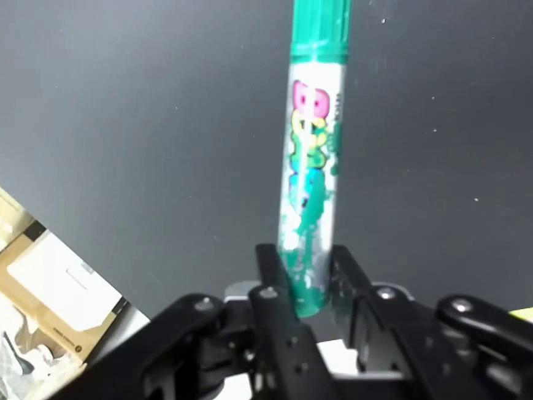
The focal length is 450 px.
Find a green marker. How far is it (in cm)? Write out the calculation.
Position in the image: (320, 26)
Endpoints: (284, 155), (338, 159)
Size in the image = sqrt((338 - 284)**2 + (159 - 155)**2) = 54 px
Actual size ~ 1.8 cm
Distance = focal length * actual size / size in the image = 450 * 1.8 / 54 = 15.0 cm
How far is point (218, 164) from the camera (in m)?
0.459
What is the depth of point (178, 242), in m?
0.584
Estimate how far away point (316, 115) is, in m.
0.144
